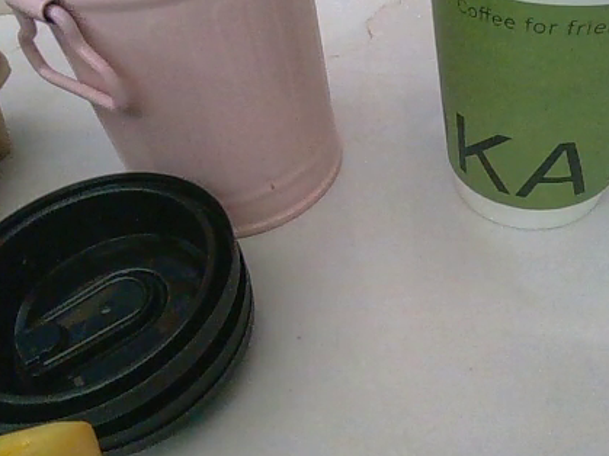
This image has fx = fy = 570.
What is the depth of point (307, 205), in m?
0.233
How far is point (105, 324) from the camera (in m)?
0.174
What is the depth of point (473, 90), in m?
0.179
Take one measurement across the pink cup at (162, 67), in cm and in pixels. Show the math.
True size ≈ 8.8 cm
Endpoints: (58, 85), (319, 42)
Size in the image = √((319 − 58)² + (85 − 42)²) = 265 px
